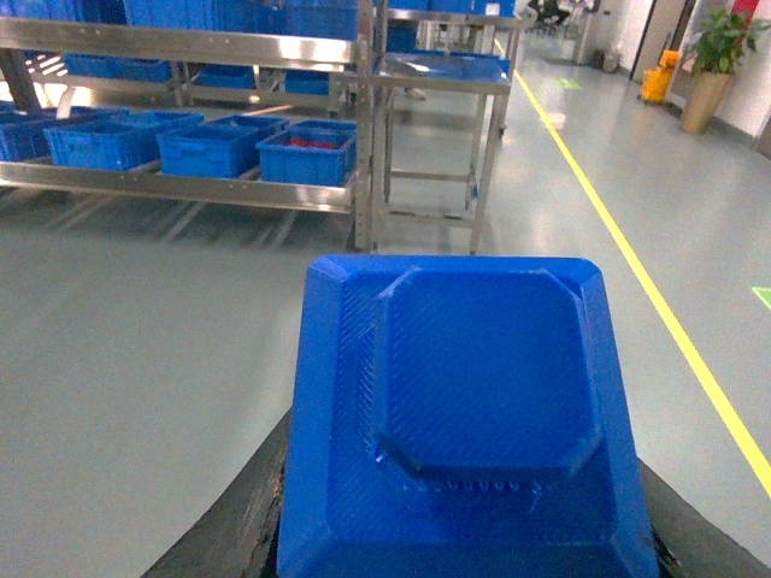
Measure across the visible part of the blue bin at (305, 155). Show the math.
True size ≈ 41.9 cm
Opposite edges: (259, 152), (355, 159)
Size in the image = sqrt((355 - 259)^2 + (159 - 152)^2) = 96 px
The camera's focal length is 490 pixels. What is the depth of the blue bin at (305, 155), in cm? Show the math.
Depth = focal length * true size / size in the image = 490 * 41.9 / 96 = 213.9 cm
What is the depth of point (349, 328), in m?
0.07
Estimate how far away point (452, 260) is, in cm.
7.1
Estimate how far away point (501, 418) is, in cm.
6.1
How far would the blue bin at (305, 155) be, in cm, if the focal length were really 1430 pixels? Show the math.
Depth = focal length * true size / size in the image = 1430 * 41.9 / 96 = 624.1 cm
